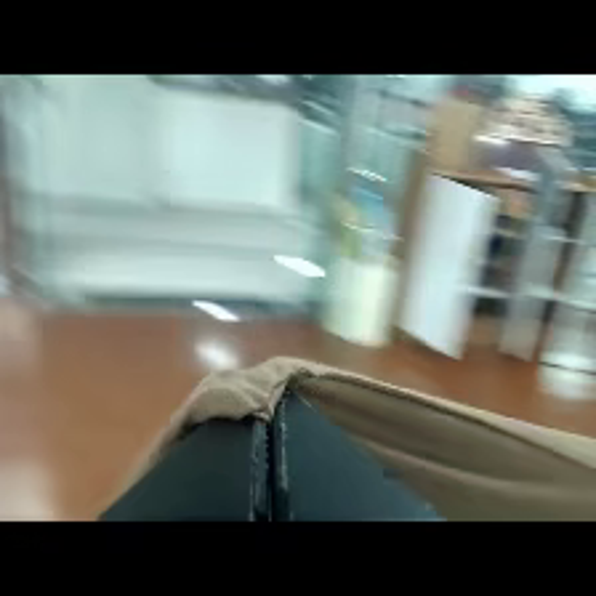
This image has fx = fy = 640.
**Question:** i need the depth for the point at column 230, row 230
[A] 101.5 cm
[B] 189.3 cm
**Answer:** A

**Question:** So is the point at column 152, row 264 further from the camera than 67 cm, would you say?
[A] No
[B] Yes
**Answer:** B

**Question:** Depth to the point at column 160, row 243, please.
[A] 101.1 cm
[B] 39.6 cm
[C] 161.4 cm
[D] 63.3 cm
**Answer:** A

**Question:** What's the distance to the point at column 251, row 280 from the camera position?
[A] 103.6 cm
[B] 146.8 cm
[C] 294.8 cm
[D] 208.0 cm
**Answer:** A

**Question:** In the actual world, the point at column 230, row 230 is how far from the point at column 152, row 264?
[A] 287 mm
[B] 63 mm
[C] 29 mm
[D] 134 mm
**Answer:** D

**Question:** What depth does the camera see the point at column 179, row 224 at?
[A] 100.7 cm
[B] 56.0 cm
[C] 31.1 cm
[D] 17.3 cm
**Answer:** A

